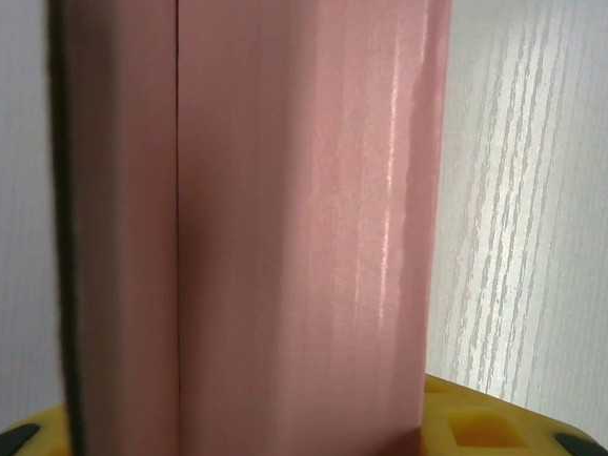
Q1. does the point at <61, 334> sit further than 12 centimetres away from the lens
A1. yes

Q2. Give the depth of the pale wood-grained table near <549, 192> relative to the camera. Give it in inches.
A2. 6.2

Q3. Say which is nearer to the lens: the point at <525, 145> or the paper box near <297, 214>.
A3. paper box near <297, 214>

